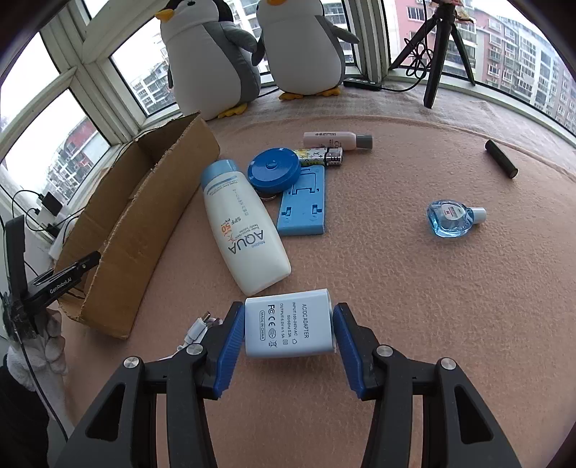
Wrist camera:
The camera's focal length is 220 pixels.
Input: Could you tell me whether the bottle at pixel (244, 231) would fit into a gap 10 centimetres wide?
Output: Yes.
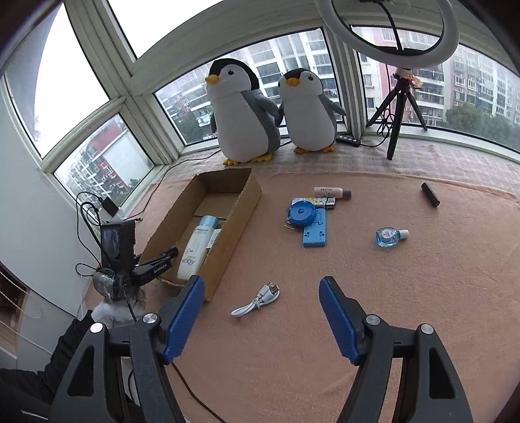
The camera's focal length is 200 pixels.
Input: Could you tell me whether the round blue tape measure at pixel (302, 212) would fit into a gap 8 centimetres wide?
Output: Yes.
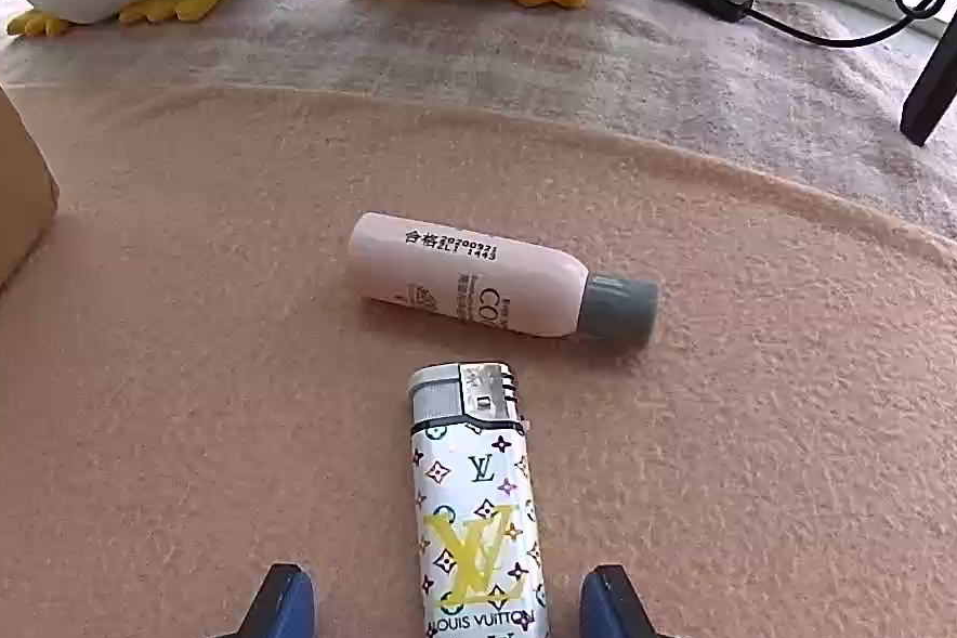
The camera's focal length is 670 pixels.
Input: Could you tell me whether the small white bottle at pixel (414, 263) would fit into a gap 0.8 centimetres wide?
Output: No.
